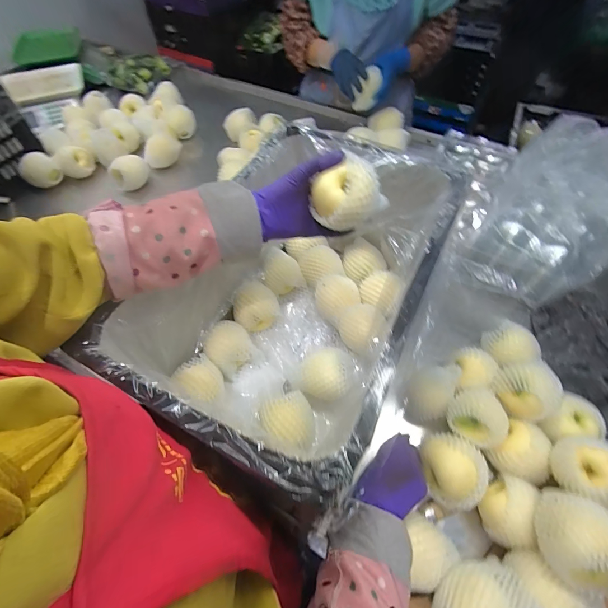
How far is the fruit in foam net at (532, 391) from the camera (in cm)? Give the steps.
Edges: (492, 387), (563, 388)
Real span ≈ 11.0 cm
Span in the image = sqrt((563 - 492)^2 + (388 - 387)^2) = 71 px
Focal length ≈ 330 px
Distance from the camera = focal length * real span / span in the image = 330 * 11.0 / 71 = 51.1 cm
